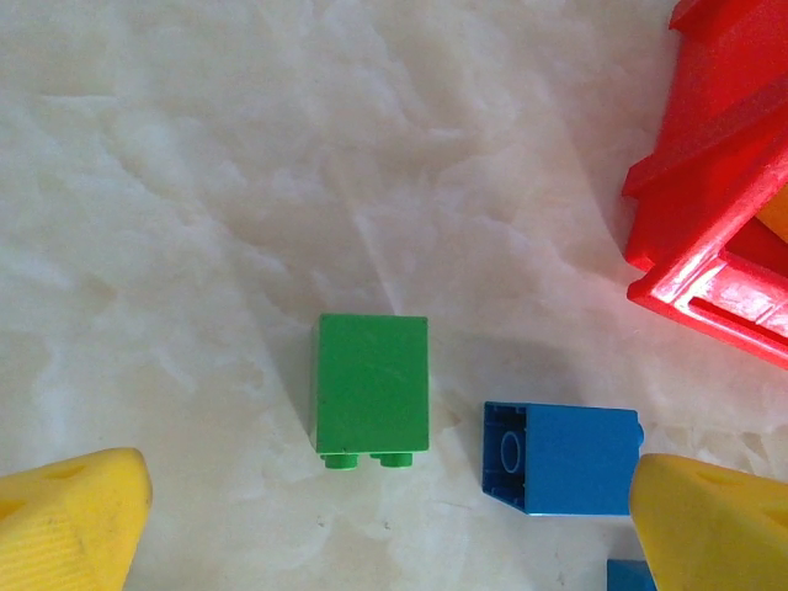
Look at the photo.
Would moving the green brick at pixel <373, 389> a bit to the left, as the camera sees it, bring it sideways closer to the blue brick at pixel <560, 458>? No
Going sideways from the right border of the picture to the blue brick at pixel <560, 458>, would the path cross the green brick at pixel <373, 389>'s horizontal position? No
